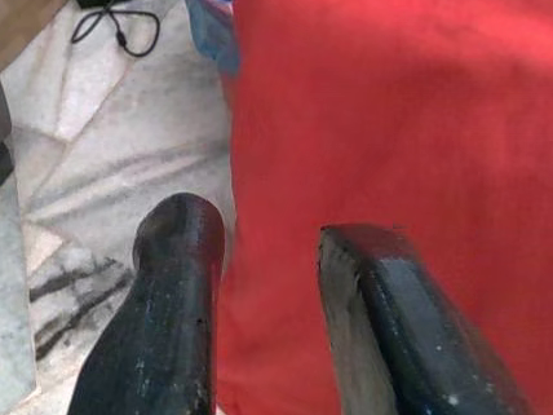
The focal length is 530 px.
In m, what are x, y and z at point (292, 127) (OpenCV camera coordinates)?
(0.008, -0.045, 0.302)

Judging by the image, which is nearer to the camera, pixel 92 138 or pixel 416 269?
pixel 416 269

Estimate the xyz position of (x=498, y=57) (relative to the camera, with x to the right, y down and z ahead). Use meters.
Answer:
(0.092, -0.062, 0.227)

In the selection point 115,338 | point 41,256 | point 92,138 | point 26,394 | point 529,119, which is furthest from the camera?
point 92,138

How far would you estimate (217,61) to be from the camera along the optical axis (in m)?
0.61

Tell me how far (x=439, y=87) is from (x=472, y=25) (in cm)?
2.8

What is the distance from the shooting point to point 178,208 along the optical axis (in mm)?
95

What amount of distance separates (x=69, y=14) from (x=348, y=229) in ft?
3.05

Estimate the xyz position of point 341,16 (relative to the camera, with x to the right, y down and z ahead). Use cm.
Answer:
(3.0, -9.0, 25.0)

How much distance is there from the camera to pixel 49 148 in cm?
75.2

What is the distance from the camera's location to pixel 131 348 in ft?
0.20

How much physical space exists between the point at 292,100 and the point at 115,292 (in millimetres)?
457

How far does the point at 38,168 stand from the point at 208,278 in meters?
0.74

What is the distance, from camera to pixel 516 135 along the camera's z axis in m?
0.23

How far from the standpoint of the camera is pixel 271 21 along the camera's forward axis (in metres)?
0.28

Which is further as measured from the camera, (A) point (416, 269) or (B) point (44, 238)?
(B) point (44, 238)

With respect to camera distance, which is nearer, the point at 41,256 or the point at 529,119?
the point at 529,119

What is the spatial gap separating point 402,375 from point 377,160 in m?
0.22

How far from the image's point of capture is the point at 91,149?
29.74 inches

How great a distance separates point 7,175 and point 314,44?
2.002 ft

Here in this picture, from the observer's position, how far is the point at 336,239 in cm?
9.0

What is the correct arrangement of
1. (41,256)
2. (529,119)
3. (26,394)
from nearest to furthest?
(529,119)
(26,394)
(41,256)

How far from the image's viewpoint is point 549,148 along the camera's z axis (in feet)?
0.75
